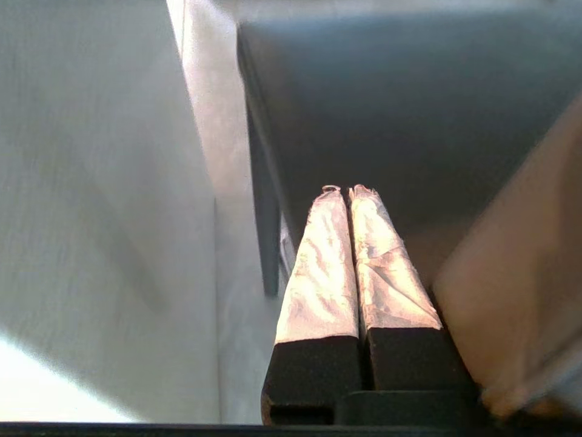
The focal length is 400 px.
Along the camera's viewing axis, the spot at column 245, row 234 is 95.8 centimetres out.
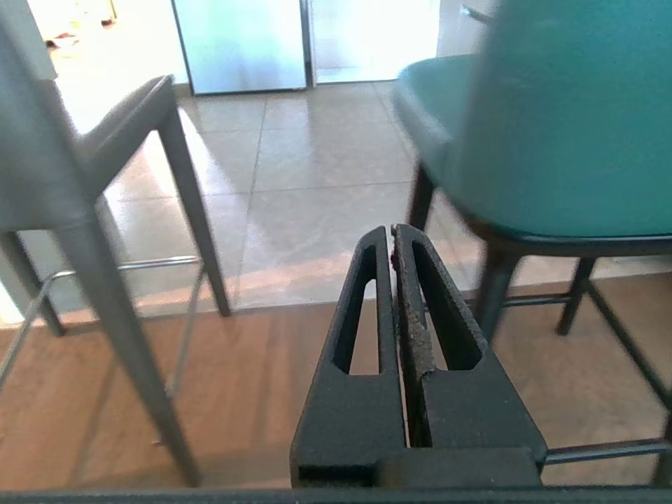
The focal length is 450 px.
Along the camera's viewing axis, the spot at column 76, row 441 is 88.6 centimetres out.
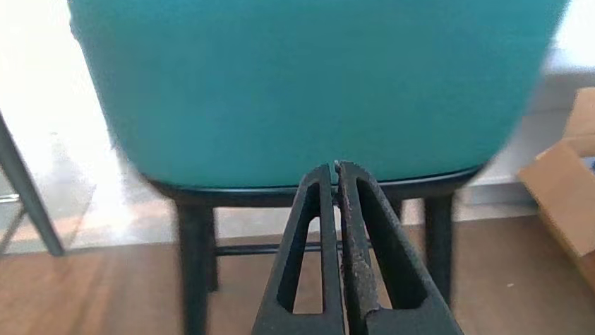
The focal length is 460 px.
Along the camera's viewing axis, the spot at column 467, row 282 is 101.0 centimetres out.
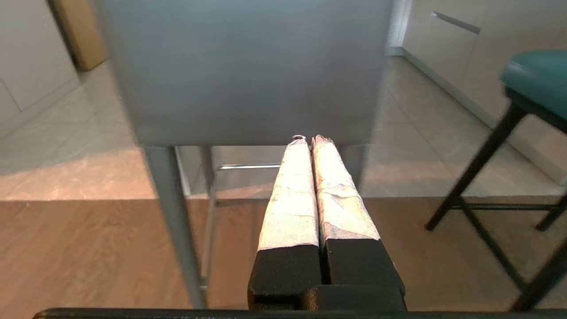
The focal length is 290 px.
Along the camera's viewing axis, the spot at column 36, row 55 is 162.4 centimetres out.
